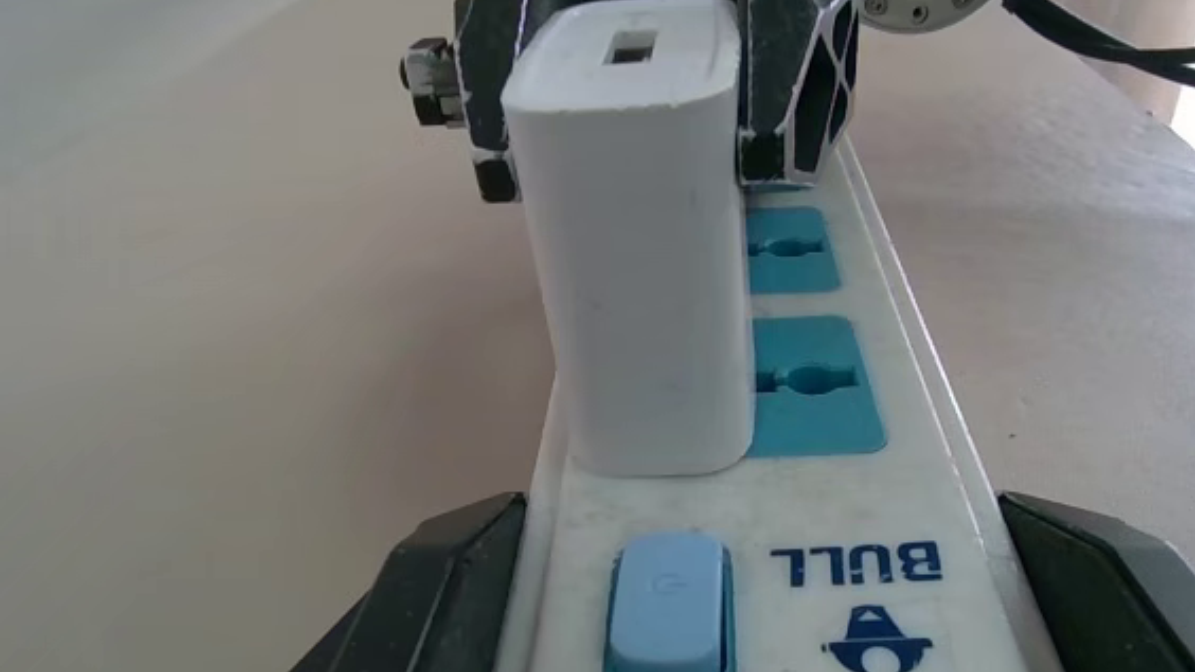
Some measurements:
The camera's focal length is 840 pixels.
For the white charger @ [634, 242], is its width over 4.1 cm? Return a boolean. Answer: False
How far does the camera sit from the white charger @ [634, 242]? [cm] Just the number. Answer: 8.4
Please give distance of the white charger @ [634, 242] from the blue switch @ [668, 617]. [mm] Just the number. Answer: 37
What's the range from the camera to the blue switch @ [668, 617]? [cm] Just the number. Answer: 8.0
